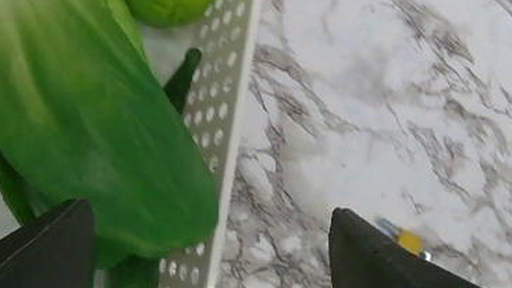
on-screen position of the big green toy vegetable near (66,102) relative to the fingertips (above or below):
Above.
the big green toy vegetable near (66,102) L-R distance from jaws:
Left by 0.06m.
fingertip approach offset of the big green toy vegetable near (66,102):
0.07m.
